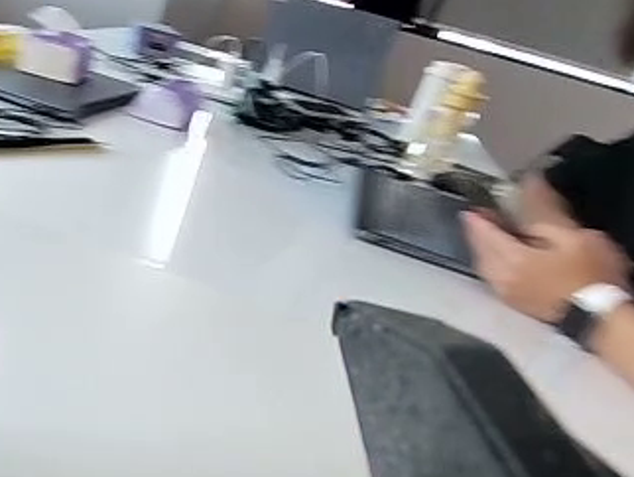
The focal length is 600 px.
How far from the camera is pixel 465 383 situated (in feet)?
0.232

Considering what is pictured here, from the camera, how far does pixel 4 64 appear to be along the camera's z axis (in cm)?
78.9

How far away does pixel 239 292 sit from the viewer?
1.443 ft

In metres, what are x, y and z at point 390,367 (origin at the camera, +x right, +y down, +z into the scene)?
(0.010, 0.018, 0.085)

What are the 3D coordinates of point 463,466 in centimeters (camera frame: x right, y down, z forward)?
(1.5, 2.4, 6.8)

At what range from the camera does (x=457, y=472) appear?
6.9cm

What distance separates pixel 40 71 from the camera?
2.627ft

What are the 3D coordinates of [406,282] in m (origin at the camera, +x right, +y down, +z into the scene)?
(0.081, 0.043, 0.593)

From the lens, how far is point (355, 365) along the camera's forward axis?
9.8 cm

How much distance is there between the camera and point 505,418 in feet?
0.220

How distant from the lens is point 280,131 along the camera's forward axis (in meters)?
0.967

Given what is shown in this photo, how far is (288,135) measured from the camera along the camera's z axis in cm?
96.0
